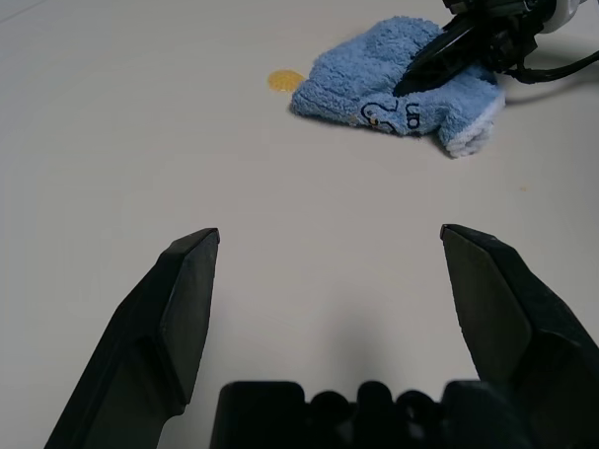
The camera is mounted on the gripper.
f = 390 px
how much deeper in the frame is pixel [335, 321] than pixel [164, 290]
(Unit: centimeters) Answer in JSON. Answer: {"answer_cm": 11.6}
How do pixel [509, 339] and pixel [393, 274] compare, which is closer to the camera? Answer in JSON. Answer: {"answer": "pixel [509, 339]"}
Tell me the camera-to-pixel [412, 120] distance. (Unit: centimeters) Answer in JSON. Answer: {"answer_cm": 30.6}
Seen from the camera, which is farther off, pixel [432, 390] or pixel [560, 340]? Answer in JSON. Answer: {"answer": "pixel [432, 390]"}
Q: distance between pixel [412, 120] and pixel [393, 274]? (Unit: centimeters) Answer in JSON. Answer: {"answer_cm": 14.2}
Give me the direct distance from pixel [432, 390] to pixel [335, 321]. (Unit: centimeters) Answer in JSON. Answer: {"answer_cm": 5.6}
